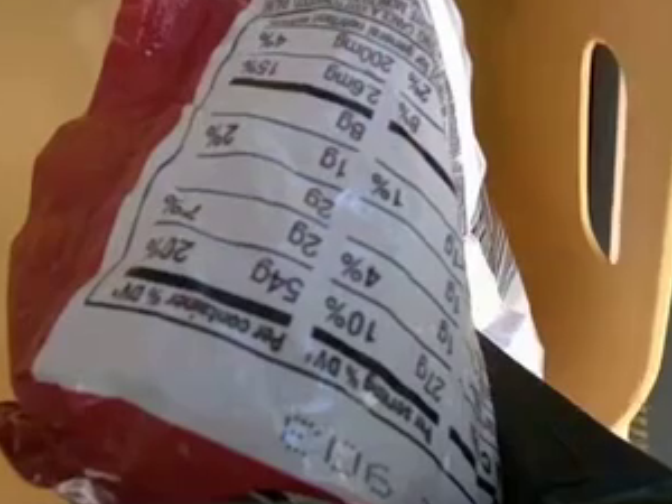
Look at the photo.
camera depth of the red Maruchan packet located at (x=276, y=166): 69 mm.
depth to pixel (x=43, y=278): 71 mm.
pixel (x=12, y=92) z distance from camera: 168 mm.
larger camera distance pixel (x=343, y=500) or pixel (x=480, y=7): Pixel (x=480, y=7).
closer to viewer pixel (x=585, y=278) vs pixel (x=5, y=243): Pixel (x=585, y=278).
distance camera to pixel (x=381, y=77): 75 mm.
